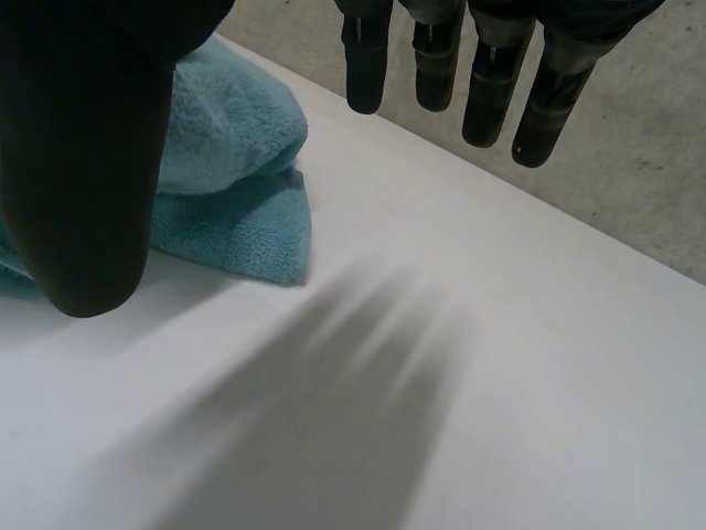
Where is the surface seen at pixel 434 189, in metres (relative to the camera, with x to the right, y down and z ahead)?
(0.115, -0.098, 0.591)

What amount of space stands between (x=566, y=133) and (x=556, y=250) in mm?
183

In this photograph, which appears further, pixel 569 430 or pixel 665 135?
pixel 665 135

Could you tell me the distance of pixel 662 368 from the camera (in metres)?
0.455

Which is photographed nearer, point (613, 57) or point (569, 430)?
point (569, 430)

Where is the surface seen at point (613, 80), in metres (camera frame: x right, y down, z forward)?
(0.355, -0.243, 0.577)

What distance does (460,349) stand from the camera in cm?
39.7

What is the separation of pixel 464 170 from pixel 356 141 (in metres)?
0.175

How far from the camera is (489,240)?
1.771 feet

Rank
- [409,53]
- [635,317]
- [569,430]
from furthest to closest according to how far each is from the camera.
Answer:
1. [409,53]
2. [635,317]
3. [569,430]

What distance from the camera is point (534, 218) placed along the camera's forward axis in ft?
2.022

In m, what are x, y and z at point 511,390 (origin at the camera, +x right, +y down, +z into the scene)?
(0.143, 0.113, 0.381)

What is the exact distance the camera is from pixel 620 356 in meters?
0.451

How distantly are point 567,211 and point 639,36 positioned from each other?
240 mm

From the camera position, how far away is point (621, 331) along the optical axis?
48.0cm

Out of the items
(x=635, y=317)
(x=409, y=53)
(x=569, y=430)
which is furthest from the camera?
(x=409, y=53)

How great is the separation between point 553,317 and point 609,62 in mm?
364

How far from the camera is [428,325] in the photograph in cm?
40.7

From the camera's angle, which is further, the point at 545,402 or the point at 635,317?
the point at 635,317

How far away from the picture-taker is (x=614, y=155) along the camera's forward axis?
1.988 feet

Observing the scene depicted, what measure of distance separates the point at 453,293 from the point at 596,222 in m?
0.338

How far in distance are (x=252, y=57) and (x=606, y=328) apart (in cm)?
69.5

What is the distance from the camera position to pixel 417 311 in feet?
1.361
